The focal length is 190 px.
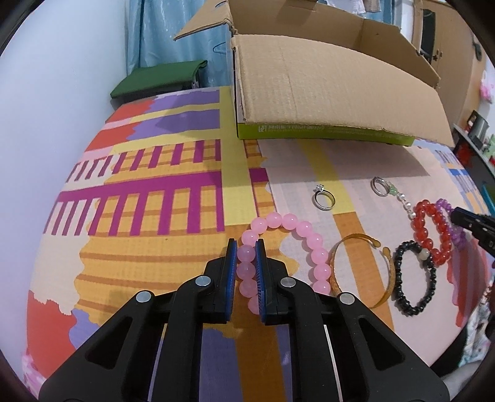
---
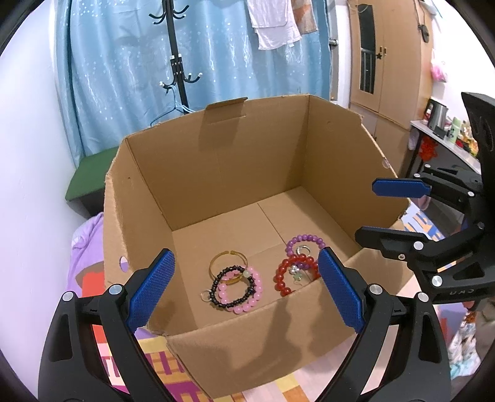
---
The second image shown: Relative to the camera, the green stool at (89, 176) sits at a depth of 76.8 cm.
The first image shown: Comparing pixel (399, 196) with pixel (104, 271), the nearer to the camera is pixel (104, 271).
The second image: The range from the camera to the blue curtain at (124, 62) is 67.9 cm.
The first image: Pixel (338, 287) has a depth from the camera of 11.1 cm.
